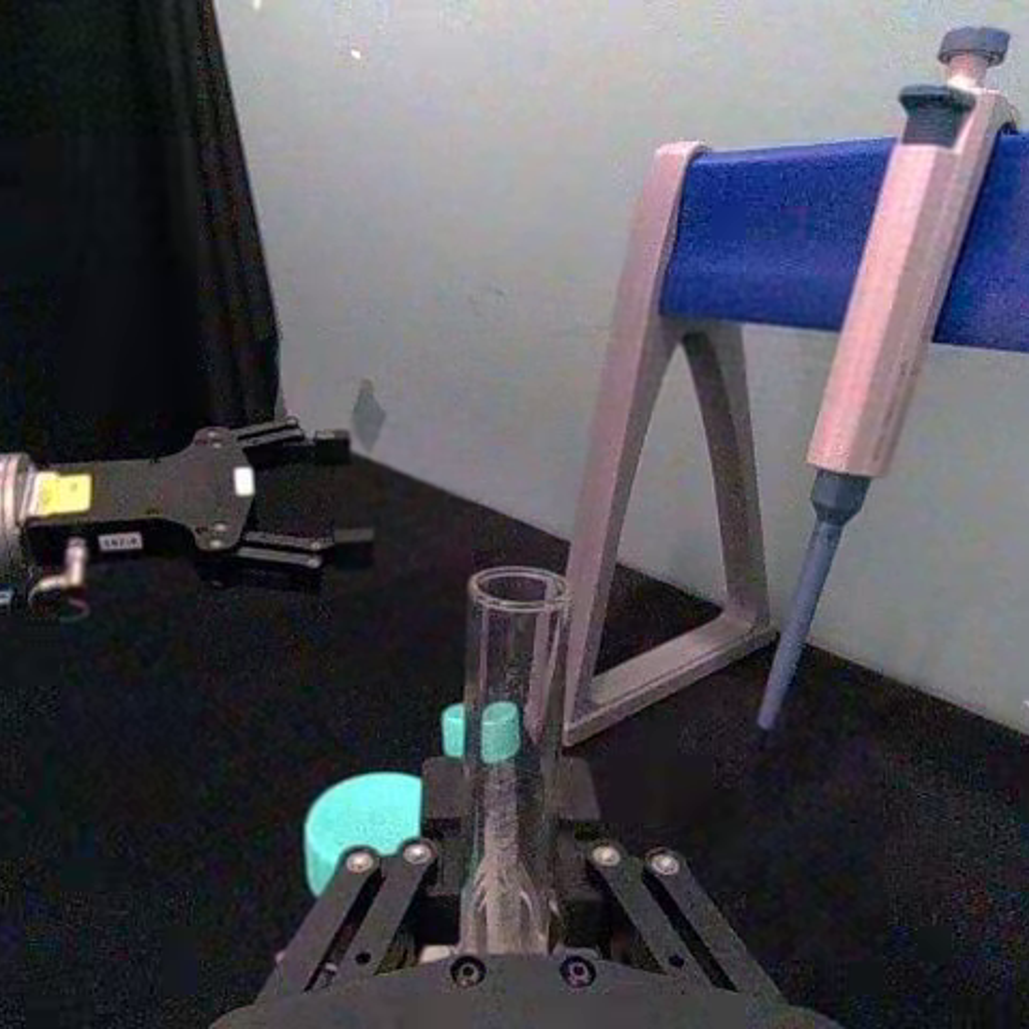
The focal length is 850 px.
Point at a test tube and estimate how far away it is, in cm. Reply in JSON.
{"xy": [526, 633], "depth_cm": 13.4}
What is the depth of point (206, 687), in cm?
48.0
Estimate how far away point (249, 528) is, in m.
0.379
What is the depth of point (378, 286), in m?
0.794
